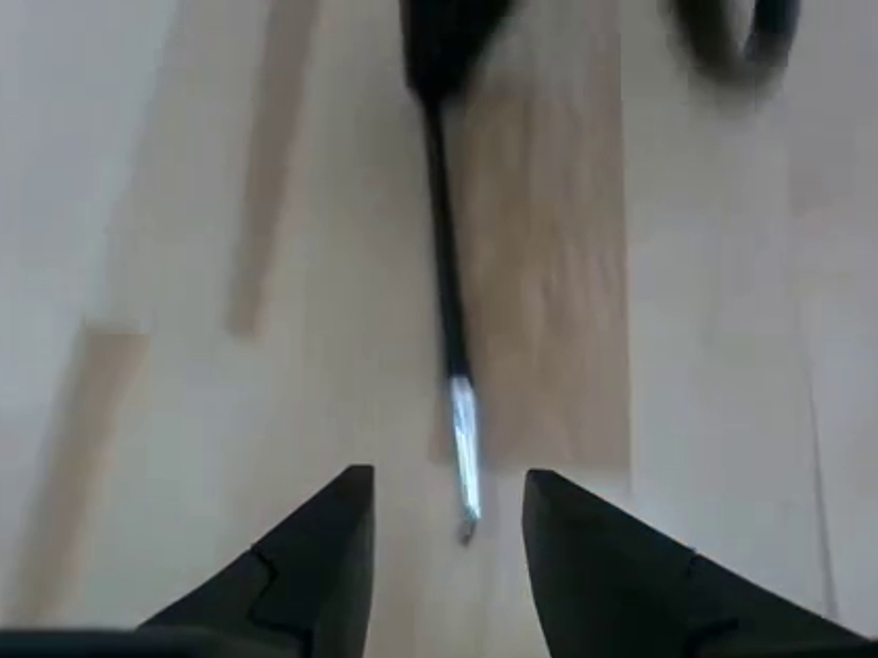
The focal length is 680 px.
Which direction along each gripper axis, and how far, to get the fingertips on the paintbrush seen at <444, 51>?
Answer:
Right 0.4 centimetres, up 7.3 centimetres, forward 9.9 centimetres
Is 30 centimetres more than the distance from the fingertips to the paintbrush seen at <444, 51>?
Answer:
Yes
